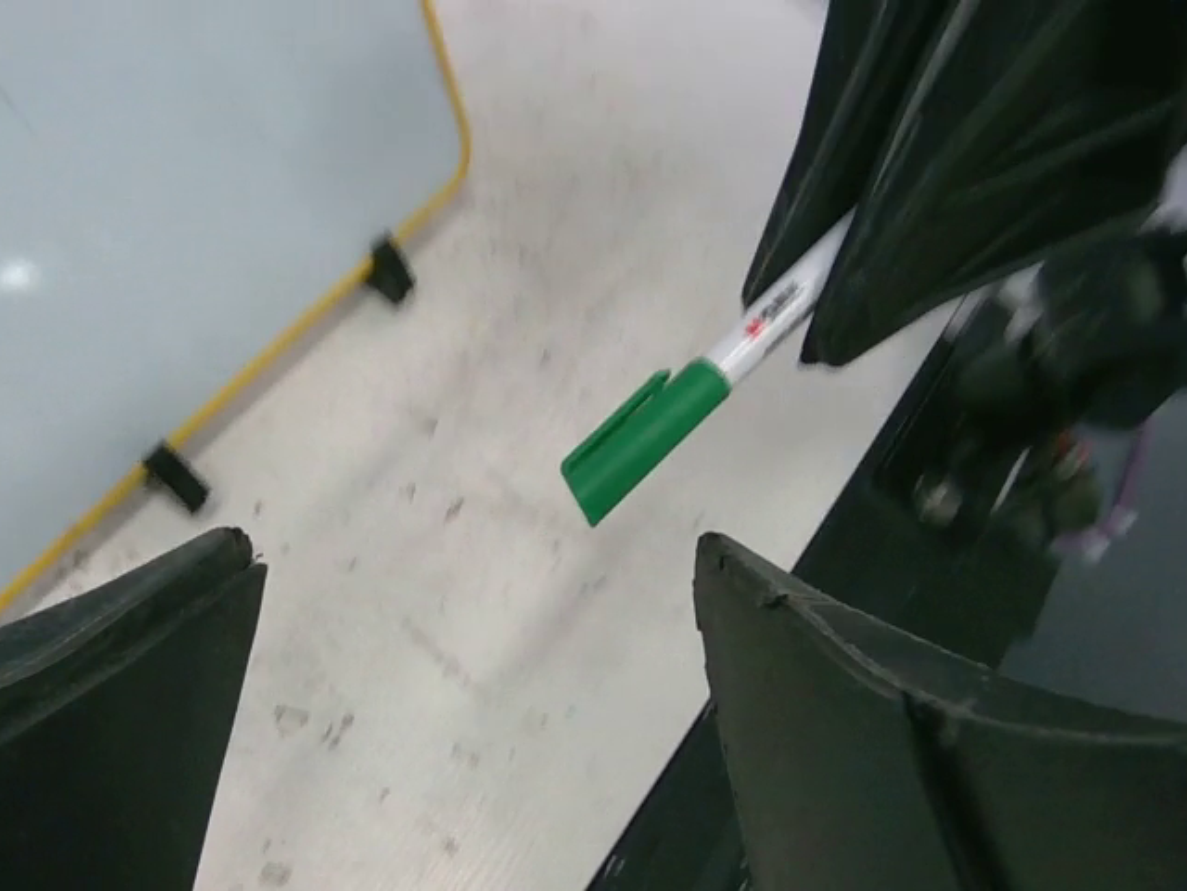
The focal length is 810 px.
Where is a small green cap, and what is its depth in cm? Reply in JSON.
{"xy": [637, 437], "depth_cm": 16.6}
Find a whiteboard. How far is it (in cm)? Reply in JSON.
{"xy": [58, 193], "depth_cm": 27.8}
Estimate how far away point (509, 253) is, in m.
0.458
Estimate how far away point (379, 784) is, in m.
0.344
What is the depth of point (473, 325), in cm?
43.6
